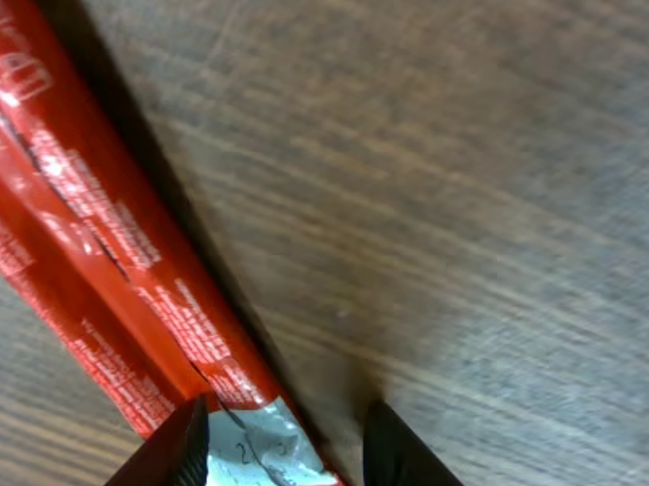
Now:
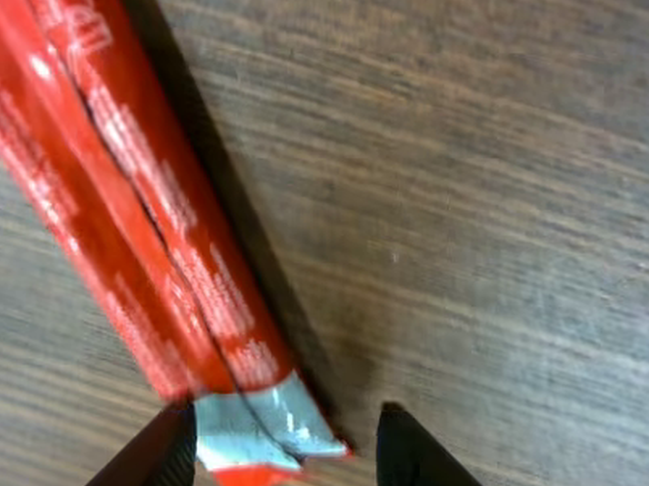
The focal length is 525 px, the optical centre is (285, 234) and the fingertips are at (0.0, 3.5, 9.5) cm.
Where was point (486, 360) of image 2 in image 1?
[424, 418]
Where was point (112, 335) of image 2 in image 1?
[51, 370]
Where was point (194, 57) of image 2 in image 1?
[155, 102]
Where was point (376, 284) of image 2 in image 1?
[323, 337]
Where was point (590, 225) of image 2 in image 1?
[528, 296]
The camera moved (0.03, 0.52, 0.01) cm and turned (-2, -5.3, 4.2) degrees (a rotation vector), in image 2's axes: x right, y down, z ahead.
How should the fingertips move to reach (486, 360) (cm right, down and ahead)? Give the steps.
Match in image 1: (424, 418)
Lens distortion: small
Without the rotation = (424, 418) rotated by (2, 5.3, -4.2) degrees = (488, 390)
Shift in y = 390 - 360 = 30 px
Pixels from centre = 390 - 234 = 156 px
Depth = (focal length · move down - pixels from centre · move ahead) / shift = (525 · 0.52 - 156 · 0.01) / 30 = (273 - 1.56) / 30 = 271.44 / 30 = 9.0 cm
Right of the camera = (x - centre x) · depth / focal length = (486 - 285) · 9.0 / 525 = 3.4 cm
Down from the camera = (y - centre y) · depth / focal length = (360 - 234) · 9.0 / 525 = 2.2 cm
From the fingertips = (right, down, depth) - fingertips = (3.4, 2.2, 9.0) - (0.0, 3.5, 9.5) = (3.4, -1.3, -0.5) cm
Would closing now pinch that exact spot? maybe
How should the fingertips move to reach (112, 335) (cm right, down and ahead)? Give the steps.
Match in image 1: (51, 370)
Lens distortion: small
Without the rotation = (51, 370) rotated by (2, 5.3, -4.2) degrees = (118, 361)
Shift in y = 361 - 335 = 26 px
Pixels from centre = 361 - 234 = 127 px
Depth = (focal length · move down - pixels from centre · move ahead) / shift = (525 · 0.52 - 127 · 0.01) / 26 = (273 - 1.27) / 26 = 271.73 / 26 = 10.5 cm
Right of the camera = (x - centre x) · depth / focal length = (112 - 285) · 10.5 / 525 = -3.5 cm
Down from the camera = (y - centre y) · depth / focal length = (335 - 234) · 10.5 / 525 = 2.0 cm
From the fingertips = (right, down, depth) - fingertips = (-3.5, 2.0, 10.5) - (0.0, 3.5, 9.5) = (-3.5, -1.5, 1.0) cm
Would closing now pinch that exact spot? no
